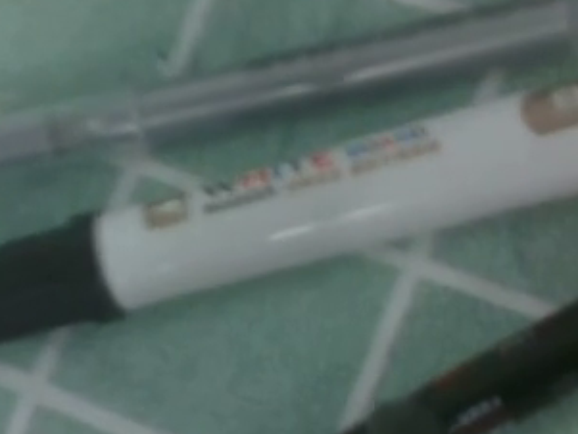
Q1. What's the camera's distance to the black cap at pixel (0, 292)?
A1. 17.2 centimeters

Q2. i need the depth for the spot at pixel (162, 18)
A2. 19.4 centimeters

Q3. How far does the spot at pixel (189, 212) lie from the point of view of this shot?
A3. 17.3 centimeters

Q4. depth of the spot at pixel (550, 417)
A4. 17.4 centimeters

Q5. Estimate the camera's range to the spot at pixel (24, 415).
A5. 18.3 centimeters

